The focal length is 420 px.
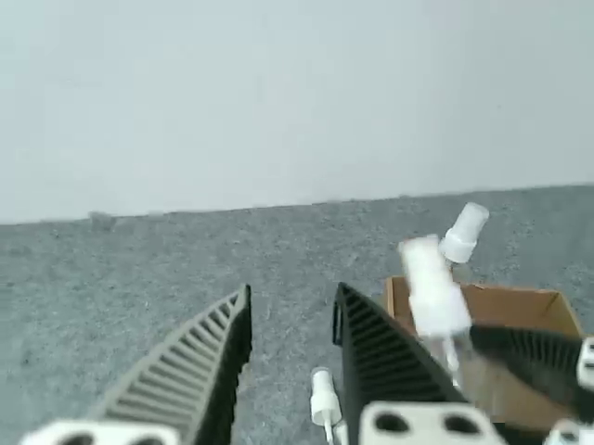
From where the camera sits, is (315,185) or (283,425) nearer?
(283,425)

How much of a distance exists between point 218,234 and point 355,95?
10.20 inches

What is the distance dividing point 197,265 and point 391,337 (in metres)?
0.42

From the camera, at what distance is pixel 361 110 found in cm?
58.0

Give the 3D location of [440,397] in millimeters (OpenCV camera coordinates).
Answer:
(27, 32, 79)

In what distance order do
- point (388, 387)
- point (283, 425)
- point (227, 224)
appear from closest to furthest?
point (388, 387), point (283, 425), point (227, 224)

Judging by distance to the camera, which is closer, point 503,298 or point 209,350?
point 209,350

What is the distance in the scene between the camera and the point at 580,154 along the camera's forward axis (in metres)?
0.64

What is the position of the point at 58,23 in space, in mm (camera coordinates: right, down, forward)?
(-263, -224, 463)

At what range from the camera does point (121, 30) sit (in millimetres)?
478

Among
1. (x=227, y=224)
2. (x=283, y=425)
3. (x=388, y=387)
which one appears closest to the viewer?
(x=388, y=387)

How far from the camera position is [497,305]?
418mm

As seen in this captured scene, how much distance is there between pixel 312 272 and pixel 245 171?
22.1 centimetres

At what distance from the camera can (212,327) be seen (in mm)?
104

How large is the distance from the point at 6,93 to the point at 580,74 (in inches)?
29.10

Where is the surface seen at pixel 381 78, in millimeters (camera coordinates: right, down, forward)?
(112, -193, 548)

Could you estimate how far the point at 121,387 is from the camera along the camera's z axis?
0.08 metres

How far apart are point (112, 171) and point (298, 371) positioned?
1.354 feet

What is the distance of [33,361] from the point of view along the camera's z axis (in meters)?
0.40

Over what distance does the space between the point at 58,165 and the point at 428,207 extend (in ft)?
1.72

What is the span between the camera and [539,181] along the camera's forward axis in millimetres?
658

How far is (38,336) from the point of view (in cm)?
41.6

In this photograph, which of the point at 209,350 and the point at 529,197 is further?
the point at 529,197
